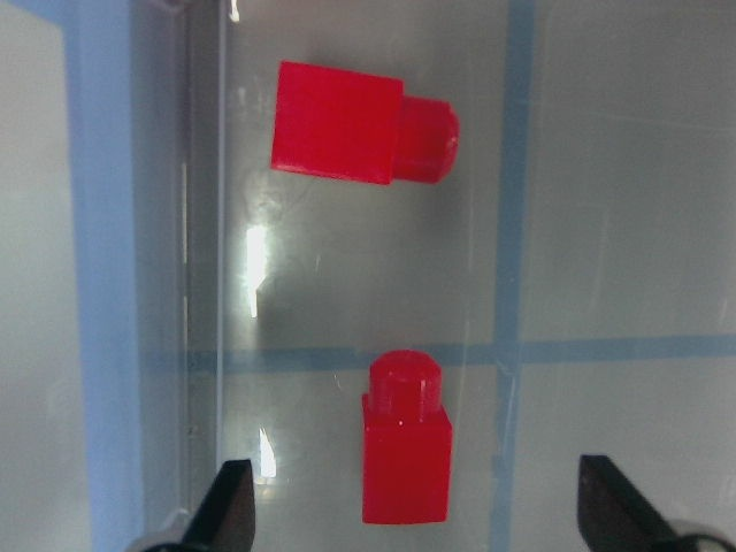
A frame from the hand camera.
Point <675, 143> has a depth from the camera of 22.5 cm.
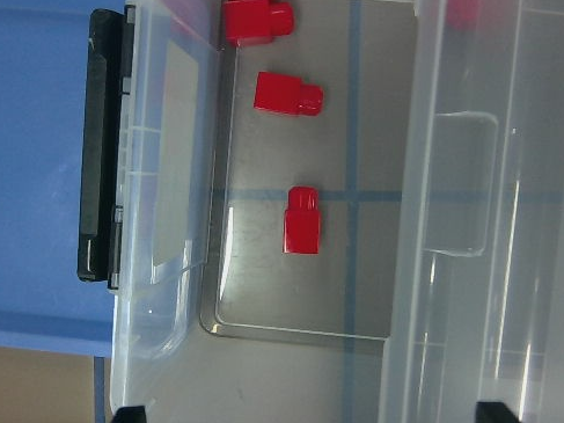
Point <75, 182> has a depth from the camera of 49.1 cm.
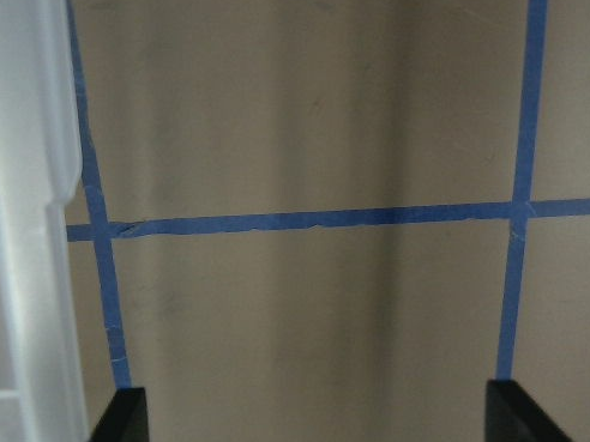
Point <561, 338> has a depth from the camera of 35.4 cm.
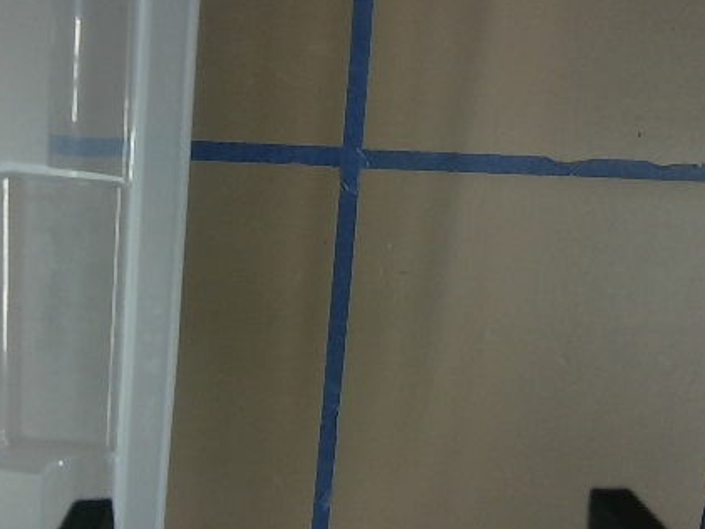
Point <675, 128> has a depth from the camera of 41.5 cm.
